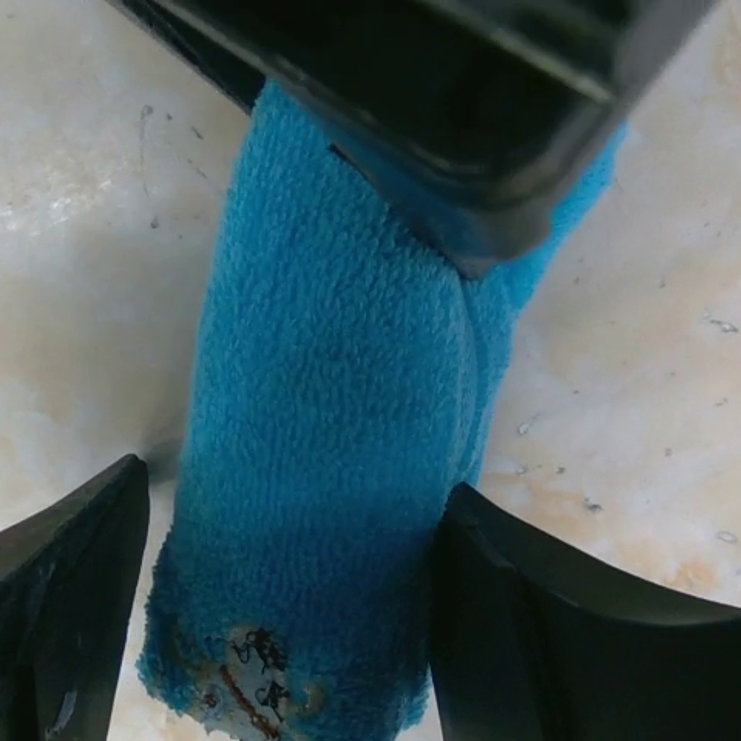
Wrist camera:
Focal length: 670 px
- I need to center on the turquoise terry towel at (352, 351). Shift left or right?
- Right, no doubt.
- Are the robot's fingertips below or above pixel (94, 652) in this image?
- In the image, the robot's fingertips are above pixel (94, 652).
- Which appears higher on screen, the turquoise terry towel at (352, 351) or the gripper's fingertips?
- In the image, the turquoise terry towel at (352, 351) appears higher than the gripper's fingertips.
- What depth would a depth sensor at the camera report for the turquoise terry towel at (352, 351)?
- 10 centimetres, roughly.
